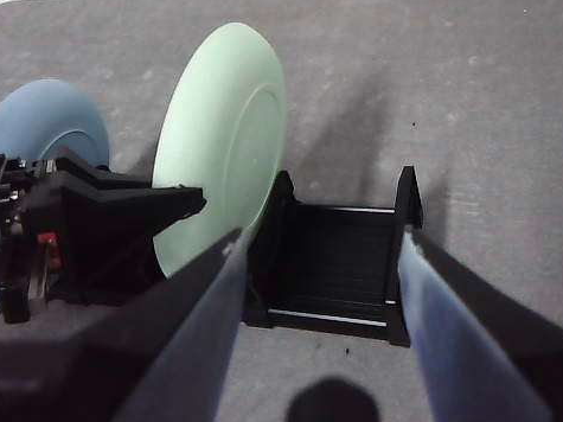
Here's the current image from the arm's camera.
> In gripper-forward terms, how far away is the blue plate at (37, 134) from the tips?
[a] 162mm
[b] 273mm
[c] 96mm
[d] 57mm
b
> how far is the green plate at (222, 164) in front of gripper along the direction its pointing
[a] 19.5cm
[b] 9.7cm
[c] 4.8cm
a
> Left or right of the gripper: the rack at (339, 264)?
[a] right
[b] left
a
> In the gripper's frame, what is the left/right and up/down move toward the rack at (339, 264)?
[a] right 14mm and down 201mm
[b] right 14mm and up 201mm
a
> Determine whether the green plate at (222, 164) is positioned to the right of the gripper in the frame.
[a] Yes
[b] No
b
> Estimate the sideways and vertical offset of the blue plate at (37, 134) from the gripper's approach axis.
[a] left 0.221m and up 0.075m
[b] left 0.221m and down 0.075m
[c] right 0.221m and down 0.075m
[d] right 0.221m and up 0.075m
b
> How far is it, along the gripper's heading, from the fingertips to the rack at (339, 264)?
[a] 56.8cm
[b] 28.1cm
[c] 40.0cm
b
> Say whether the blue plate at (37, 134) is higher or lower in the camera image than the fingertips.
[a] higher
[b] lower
a
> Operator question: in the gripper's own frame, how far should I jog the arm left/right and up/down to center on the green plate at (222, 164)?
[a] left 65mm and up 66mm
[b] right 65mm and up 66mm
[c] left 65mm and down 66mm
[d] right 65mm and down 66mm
c
